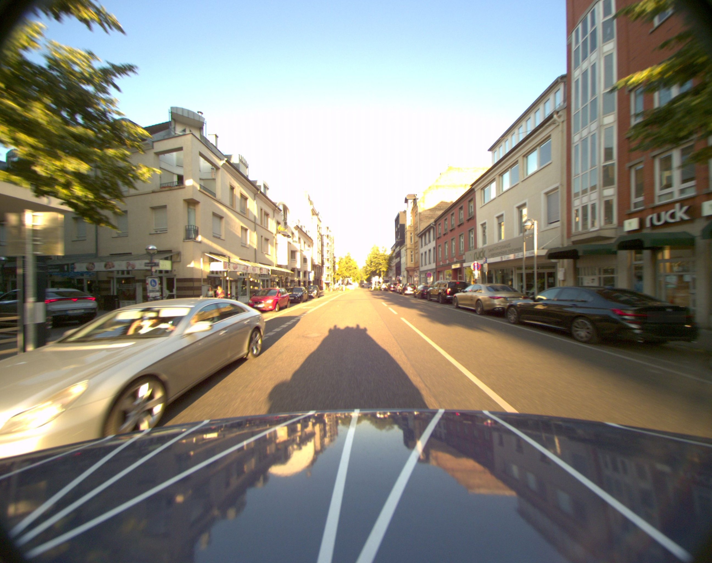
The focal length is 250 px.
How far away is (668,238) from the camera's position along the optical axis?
300 inches

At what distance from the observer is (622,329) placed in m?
5.32

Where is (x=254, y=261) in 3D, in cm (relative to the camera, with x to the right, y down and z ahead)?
(-944, -214, 2292)

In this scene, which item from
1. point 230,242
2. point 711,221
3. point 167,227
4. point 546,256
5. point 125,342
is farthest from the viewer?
point 230,242

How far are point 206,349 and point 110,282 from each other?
19376mm

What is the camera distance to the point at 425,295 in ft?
78.6

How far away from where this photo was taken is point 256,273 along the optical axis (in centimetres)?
2025

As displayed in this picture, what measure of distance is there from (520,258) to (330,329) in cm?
1146

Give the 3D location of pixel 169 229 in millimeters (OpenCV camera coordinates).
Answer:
(-11281, -3265, 14988)

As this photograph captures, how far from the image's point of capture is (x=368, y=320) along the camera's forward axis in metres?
10.6

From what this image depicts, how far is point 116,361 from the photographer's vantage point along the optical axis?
9.35ft

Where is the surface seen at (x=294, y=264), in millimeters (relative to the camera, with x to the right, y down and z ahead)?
(-9052, -2900, 35993)

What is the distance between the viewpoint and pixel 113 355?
120 inches

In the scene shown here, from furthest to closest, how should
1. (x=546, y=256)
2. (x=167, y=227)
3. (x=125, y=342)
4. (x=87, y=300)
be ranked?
(x=167, y=227) → (x=546, y=256) → (x=87, y=300) → (x=125, y=342)

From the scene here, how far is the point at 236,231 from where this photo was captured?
19.7m

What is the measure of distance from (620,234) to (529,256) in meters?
3.66

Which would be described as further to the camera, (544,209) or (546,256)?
(544,209)

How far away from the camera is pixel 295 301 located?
21.4 meters

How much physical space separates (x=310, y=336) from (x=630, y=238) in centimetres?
1222

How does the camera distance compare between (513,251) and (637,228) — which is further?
(513,251)

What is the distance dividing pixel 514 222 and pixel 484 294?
800 cm

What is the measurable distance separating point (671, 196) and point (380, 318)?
10.7m

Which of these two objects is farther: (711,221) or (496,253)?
(496,253)
